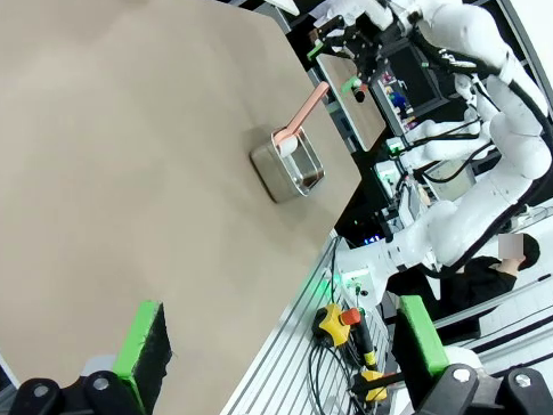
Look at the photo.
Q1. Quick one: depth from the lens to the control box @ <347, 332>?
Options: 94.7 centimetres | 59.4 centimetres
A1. 94.7 centimetres

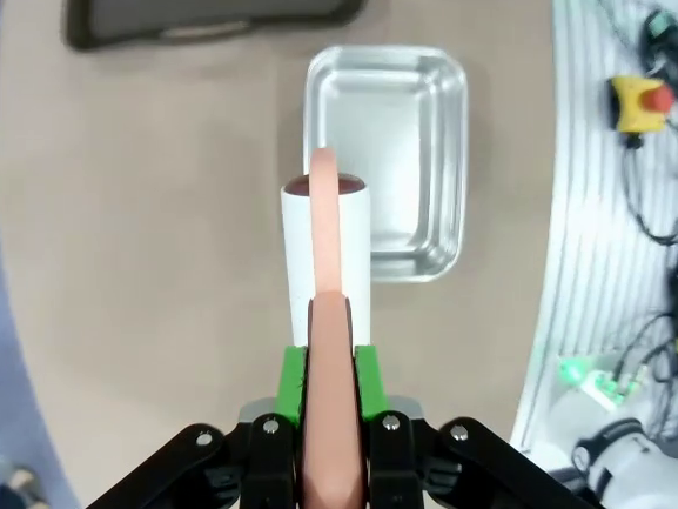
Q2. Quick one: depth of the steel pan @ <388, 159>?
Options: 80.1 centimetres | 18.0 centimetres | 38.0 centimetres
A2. 38.0 centimetres

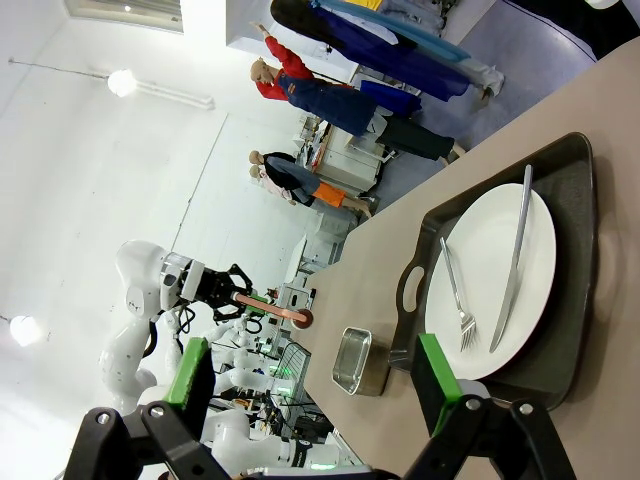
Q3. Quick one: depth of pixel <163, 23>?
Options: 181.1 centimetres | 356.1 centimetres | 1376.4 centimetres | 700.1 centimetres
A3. 356.1 centimetres

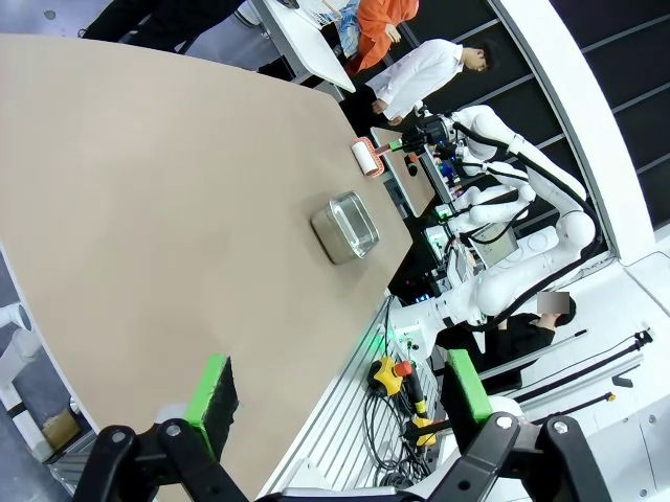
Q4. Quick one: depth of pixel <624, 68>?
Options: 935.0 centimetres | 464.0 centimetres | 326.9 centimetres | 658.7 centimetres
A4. 326.9 centimetres

